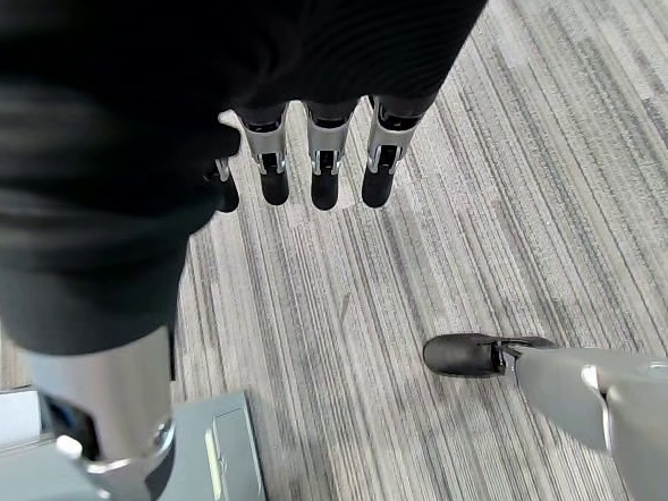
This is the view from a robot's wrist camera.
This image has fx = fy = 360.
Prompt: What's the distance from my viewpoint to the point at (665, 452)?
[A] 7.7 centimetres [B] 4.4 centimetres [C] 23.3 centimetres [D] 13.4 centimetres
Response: D

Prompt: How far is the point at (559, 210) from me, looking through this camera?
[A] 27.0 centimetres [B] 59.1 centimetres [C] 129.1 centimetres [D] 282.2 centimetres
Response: B

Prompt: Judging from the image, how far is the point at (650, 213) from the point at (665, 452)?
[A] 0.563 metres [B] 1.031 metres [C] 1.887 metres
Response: A

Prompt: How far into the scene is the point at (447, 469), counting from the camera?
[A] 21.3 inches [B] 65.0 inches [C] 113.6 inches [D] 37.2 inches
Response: A

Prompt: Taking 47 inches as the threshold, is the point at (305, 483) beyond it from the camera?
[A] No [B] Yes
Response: A

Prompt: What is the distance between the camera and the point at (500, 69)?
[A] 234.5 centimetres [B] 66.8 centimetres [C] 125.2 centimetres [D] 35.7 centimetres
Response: B

